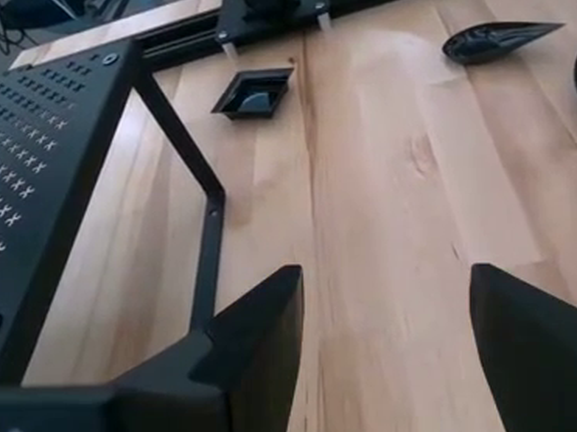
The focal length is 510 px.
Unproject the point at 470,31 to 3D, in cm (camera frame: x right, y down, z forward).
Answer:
(15.6, -15.8, 41.2)

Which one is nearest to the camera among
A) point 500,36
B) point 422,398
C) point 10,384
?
point 10,384

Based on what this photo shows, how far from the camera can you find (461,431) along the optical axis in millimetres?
230

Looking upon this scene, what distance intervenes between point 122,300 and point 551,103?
33.7 centimetres

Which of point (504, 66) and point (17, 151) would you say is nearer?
point (17, 151)

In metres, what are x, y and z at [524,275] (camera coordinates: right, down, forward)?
(0.132, 0.033, 0.268)

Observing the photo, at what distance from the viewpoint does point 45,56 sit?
72.6 cm

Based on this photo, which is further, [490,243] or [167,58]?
[167,58]

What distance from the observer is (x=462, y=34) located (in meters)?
0.414

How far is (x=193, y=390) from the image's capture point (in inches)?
2.32

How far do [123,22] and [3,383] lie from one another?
0.642 meters

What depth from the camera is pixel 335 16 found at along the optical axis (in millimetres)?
534

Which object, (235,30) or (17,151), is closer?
(17,151)

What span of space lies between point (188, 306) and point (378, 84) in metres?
0.243

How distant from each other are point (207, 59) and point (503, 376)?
0.534 m

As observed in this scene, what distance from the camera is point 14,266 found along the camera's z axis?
0.641ft

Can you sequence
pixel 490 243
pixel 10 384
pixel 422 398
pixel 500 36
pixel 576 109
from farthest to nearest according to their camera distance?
pixel 500 36, pixel 576 109, pixel 490 243, pixel 422 398, pixel 10 384

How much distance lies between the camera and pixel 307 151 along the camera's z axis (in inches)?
15.87

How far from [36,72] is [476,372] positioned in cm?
30.5

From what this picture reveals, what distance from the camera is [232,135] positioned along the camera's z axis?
453mm

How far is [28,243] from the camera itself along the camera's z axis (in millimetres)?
202

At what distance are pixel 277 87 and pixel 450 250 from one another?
0.794 ft

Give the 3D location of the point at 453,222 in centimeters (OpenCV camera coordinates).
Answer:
(10.4, 0.4, 30.9)
